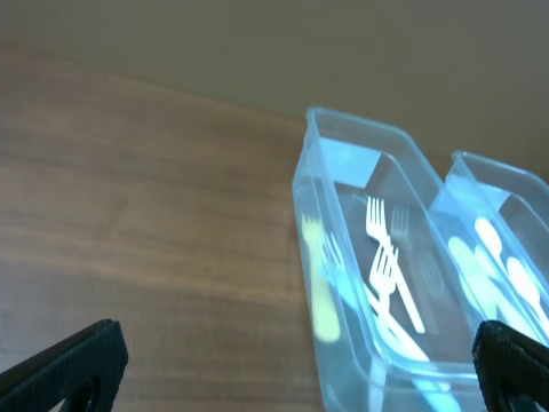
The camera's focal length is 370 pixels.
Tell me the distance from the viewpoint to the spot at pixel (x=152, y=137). I'd say 0.470 m.
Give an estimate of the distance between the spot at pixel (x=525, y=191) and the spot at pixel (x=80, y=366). Roughly 0.526 m in a straight line.
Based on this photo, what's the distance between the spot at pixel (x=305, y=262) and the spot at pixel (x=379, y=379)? That's roughly 0.170 m.
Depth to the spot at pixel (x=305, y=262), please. The spot at pixel (x=305, y=262) sits about 0.361 m away.
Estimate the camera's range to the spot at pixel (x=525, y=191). Roughly 0.455 m.
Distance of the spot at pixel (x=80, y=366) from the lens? The spot at pixel (x=80, y=366) sits about 0.080 m away.
